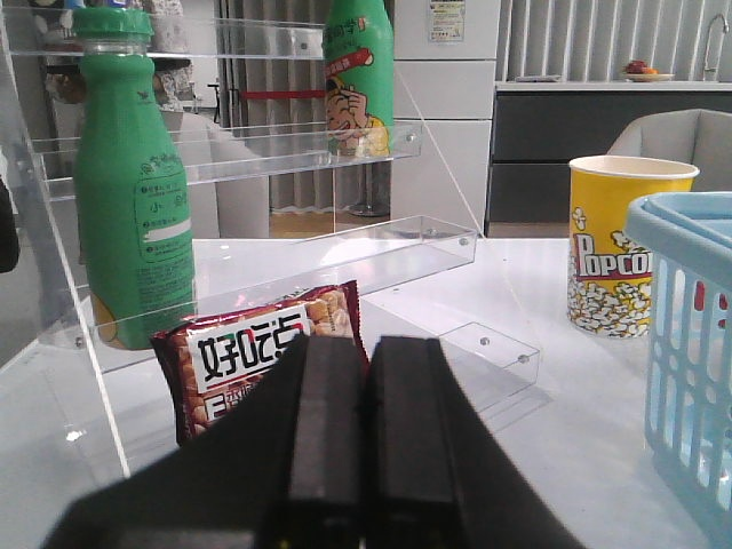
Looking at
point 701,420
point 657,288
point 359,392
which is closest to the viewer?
point 359,392

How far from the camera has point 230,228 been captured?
167.2 centimetres

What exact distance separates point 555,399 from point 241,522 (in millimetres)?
470

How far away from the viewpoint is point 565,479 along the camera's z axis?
1.284 ft

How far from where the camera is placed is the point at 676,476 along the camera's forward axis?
1.227ft

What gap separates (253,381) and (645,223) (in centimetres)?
25.9

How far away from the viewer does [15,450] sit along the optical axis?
16.53 inches

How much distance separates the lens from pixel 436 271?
0.51m

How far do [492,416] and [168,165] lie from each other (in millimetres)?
316

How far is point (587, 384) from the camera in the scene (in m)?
0.51

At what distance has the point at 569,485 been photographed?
1.268 feet

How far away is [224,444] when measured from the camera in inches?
3.04

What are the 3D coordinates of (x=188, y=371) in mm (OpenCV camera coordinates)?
(-103, 71, 326)

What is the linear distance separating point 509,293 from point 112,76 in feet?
1.74

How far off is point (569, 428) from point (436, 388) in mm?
399

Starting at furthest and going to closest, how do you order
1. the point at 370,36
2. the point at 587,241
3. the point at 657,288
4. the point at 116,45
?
the point at 587,241
the point at 370,36
the point at 657,288
the point at 116,45

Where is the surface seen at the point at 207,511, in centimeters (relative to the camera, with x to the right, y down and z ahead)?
(-1.8, 2.9, 6.3)

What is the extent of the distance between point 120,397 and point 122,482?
1.547ft

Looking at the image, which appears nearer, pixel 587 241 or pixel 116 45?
pixel 116 45

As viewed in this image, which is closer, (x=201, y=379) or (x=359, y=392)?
(x=359, y=392)

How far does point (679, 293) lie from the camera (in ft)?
1.15

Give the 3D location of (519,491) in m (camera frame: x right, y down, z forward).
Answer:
(0.020, 0.032, 0.074)

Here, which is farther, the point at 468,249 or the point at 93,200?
the point at 468,249
